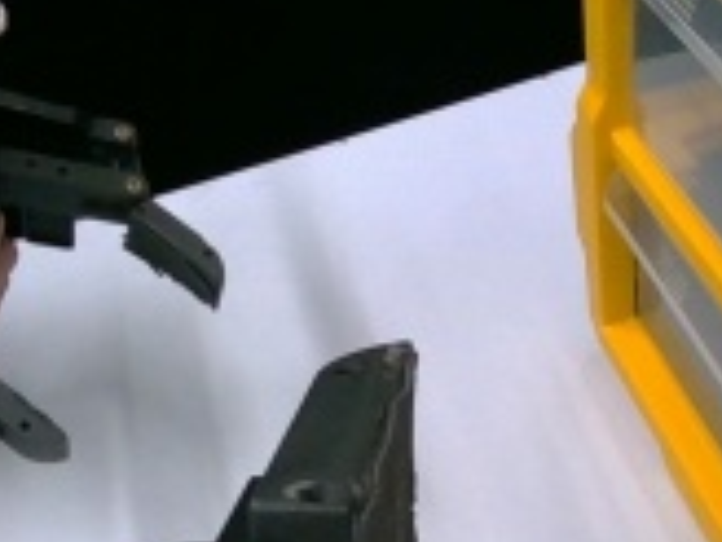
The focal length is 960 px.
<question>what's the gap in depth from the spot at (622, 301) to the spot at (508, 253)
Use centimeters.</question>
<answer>8.8 cm</answer>
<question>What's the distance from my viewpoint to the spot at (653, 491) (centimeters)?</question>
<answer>35.2 cm</answer>
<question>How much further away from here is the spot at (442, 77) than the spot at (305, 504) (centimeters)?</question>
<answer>121.9 cm</answer>
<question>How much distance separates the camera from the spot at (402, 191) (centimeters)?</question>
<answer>51.7 cm</answer>
